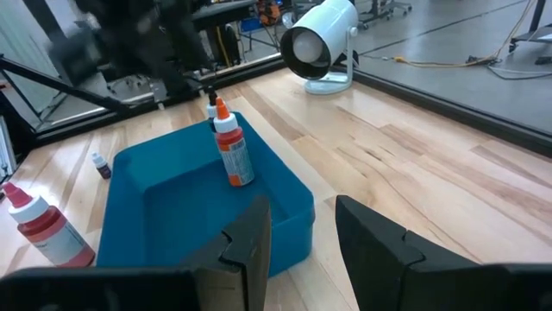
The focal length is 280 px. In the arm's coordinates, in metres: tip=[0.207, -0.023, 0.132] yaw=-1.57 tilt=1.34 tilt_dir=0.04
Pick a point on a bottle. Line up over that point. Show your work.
Bottle: at (45, 227)
Spot straight below the gripper: below the image
Offset right in the image ≈ -0.259 m
Offset up in the image ≈ 0.108 m
Image right, in the arm's axes = (cos(yaw), sin(yaw)) = (cos(-1.57), sin(-1.57)) = (0.001, -1.000)
Image up, in the arm's axes = (-sin(yaw), cos(yaw)) = (1.000, 0.001)
Move = offset right * image right + offset up * image up = -0.259 * (0.001, -1.000) + 0.108 * (1.000, 0.001) = (0.108, 0.259) m
New position = tip + move = (0.207, -0.023) + (0.108, 0.259) = (0.315, 0.236) m
Distance to move = sqrt(0.108^2 + 0.259^2) = 0.281 m
Lined up to begin with (within 0.02 m)? 0.281 >= 0.02, so no
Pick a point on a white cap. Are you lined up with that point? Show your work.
White cap: at (227, 124)
Spot straight below the gripper: below the image
Offset right in the image ≈ -0.082 m
Offset up in the image ≈ 0.218 m
Image right, in the arm's axes = (cos(yaw), sin(yaw)) = (cos(-1.57), sin(-1.57)) = (0.001, -1.000)
Image up, in the arm's axes = (-sin(yaw), cos(yaw)) = (1.000, 0.001)
Move = offset right * image right + offset up * image up = -0.082 * (0.001, -1.000) + 0.218 * (1.000, 0.001) = (0.218, 0.082) m
New position = tip + move = (0.207, -0.023) + (0.218, 0.082) = (0.425, 0.059) m
Distance to move = sqrt(0.218^2 + 0.082^2) = 0.233 m
Lined up (within 0.02 m)? 0.233 >= 0.02, so no
